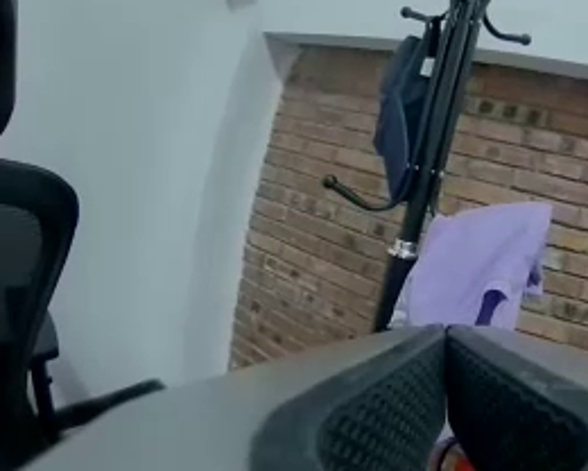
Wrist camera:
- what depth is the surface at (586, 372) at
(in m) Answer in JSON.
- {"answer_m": 0.058}
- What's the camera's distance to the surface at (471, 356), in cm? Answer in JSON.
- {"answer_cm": 9.1}
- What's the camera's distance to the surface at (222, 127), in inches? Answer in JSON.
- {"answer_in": 43.1}
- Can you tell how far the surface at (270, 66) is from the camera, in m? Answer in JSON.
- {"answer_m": 1.118}
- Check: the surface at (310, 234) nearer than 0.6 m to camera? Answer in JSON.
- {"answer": false}
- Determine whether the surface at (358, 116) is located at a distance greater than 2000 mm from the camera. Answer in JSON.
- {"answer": false}
